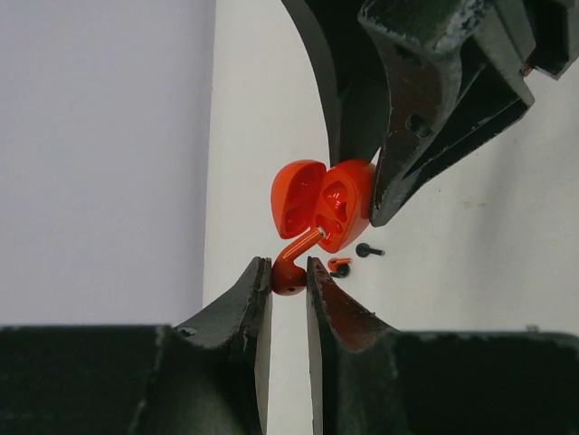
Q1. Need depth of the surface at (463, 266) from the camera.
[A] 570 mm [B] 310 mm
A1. B

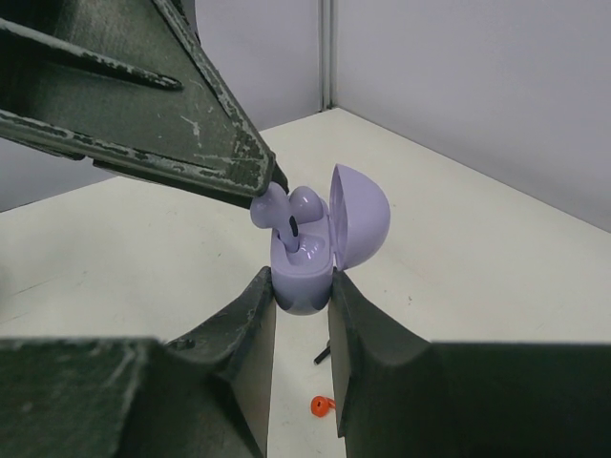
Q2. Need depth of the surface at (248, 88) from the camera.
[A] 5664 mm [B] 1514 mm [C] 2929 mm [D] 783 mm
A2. D

